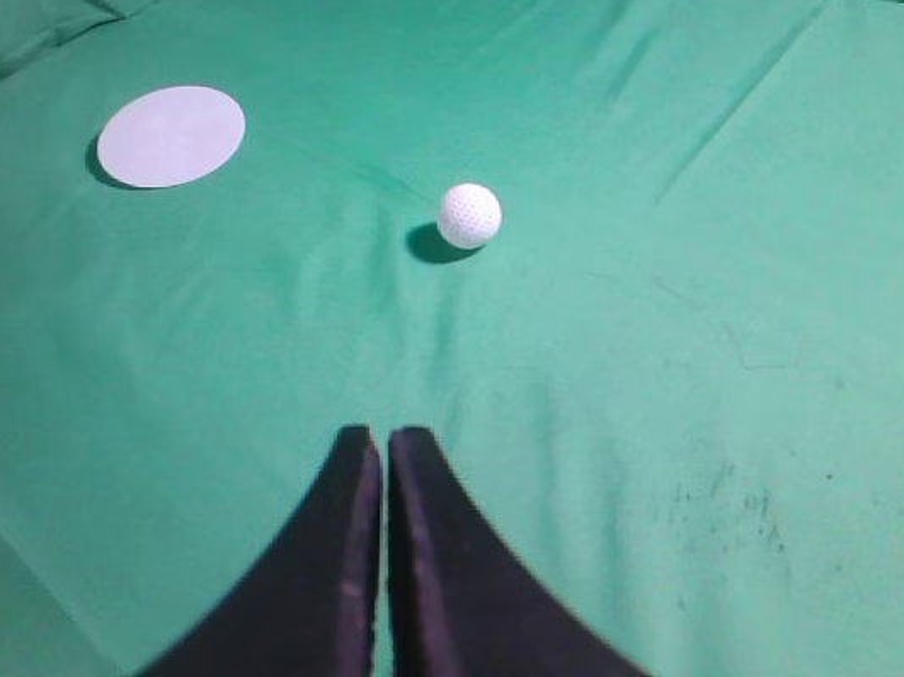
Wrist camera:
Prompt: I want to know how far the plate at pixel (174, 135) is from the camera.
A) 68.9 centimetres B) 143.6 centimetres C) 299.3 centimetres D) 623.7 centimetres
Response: A

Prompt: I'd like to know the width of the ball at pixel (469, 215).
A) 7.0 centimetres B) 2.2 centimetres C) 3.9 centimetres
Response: C

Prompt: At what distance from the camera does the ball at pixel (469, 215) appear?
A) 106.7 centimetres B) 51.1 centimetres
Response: B

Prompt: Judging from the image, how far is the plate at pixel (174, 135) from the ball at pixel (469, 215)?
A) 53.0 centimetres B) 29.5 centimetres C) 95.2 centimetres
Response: B

